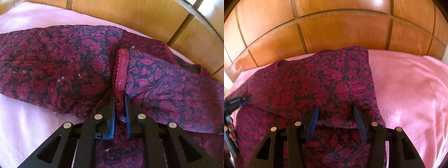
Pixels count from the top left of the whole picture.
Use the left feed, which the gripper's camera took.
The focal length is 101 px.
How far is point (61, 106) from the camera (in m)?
0.106
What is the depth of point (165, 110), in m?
0.136
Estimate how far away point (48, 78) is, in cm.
11.1
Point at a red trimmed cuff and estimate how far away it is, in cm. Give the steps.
Location: (121, 70)
Edges: (116, 111), (122, 48)
Size in the image = sqrt((122 - 116)^2 + (111 - 48)^2) = 63 px
Real size ≈ 7.9 cm
Depth = focal length * real size / size in the image = 101 * 7.9 / 63 = 12.7 cm
